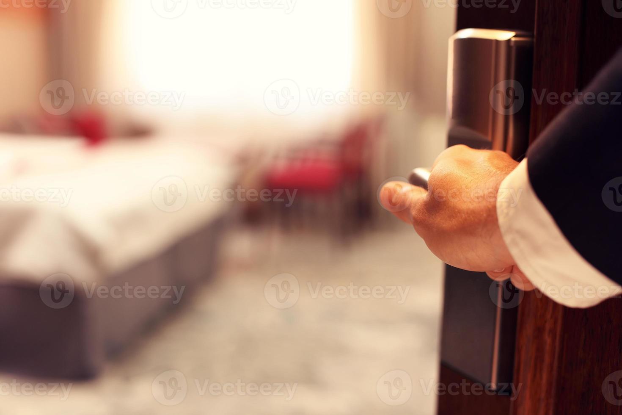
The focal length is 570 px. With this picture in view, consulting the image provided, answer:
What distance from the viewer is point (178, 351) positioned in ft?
8.25

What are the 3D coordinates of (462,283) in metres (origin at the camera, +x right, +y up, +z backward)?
(0.17, -0.09, -0.65)

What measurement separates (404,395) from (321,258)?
180 centimetres

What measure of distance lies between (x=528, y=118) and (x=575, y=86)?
0.20 feet

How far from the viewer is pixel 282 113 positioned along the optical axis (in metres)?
5.00

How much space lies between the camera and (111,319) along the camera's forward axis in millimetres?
2350

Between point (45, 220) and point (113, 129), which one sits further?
point (113, 129)

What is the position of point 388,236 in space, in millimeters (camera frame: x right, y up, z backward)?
(619, -229, -4566)

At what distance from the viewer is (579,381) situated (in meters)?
0.55

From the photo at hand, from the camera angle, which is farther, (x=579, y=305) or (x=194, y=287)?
(x=194, y=287)

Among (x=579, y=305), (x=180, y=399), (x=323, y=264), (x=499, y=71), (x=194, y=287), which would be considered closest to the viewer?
(x=579, y=305)

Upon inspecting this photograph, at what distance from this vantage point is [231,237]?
168 inches

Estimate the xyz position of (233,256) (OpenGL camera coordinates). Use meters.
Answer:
(-0.53, -0.34, -3.94)

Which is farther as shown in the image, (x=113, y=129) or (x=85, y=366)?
(x=113, y=129)

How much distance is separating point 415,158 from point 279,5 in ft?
5.75

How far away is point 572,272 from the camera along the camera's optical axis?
0.43 metres

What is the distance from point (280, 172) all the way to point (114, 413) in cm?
232

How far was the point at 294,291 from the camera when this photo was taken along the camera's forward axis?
332cm

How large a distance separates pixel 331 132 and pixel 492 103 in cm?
439

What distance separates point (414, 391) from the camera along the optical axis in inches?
89.0

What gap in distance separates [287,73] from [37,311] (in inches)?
128

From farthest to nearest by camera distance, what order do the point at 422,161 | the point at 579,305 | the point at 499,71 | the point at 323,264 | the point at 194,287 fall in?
the point at 422,161 → the point at 323,264 → the point at 194,287 → the point at 499,71 → the point at 579,305

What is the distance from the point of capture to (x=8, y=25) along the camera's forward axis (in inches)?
186
